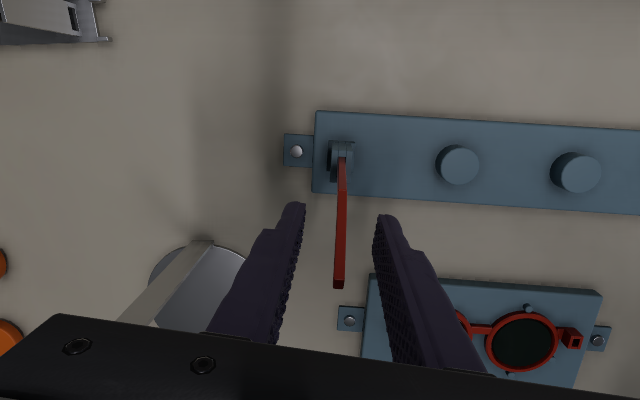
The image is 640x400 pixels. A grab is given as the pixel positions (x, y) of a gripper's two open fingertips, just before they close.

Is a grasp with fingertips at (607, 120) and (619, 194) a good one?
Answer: No

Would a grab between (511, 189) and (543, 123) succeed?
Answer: No

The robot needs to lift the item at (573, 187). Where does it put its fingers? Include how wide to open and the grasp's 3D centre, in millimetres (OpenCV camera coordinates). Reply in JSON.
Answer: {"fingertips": [[555, 203], [589, 137]], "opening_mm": 48, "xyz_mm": [174, -20, 248]}

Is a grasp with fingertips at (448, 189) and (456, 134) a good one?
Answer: Yes

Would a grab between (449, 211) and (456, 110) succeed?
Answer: Yes

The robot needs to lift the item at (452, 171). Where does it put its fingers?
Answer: [[435, 192], [474, 132]]

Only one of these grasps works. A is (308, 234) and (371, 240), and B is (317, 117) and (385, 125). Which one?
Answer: A

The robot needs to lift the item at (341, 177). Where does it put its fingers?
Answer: [[308, 217], [372, 219]]

